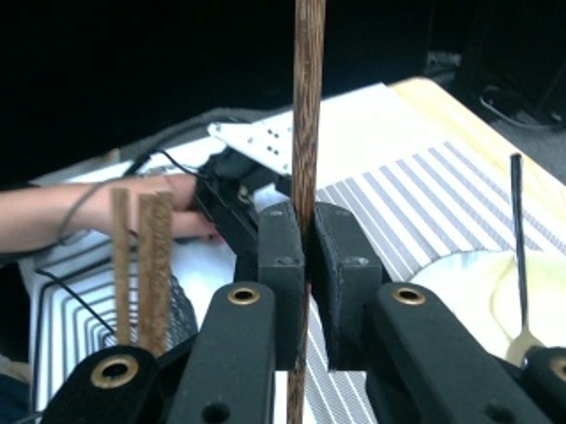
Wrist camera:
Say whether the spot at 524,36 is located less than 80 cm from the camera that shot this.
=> Nope
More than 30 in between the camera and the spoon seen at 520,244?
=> Nope
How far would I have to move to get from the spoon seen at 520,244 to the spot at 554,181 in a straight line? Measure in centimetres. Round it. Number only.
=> 23
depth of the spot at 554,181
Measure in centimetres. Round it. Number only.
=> 46
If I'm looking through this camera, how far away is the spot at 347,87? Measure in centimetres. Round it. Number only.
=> 143
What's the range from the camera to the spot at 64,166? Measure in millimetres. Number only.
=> 1252
